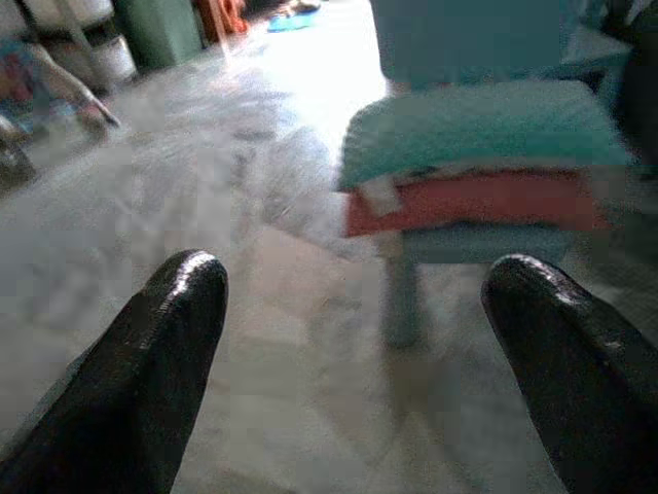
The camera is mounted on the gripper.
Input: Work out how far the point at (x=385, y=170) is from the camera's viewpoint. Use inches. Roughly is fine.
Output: 28 inches
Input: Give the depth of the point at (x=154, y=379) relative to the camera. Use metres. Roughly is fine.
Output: 0.06 metres
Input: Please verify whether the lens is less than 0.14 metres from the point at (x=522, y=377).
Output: yes
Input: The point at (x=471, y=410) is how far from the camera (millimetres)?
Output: 851 millimetres
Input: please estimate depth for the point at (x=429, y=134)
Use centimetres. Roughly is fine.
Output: 71 centimetres
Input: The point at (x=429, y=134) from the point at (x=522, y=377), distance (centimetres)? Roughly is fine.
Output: 67 centimetres
